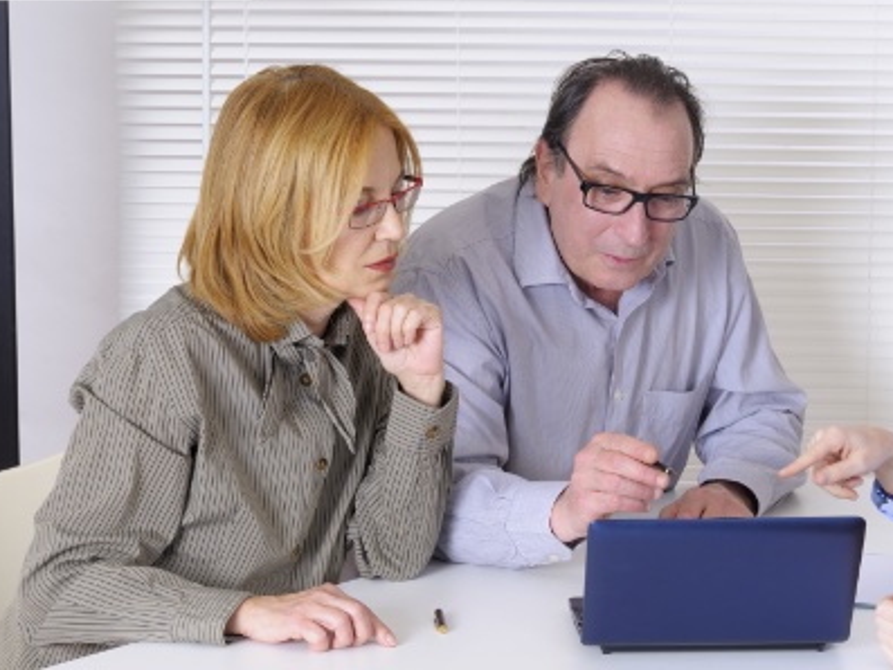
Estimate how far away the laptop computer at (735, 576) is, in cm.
202.1
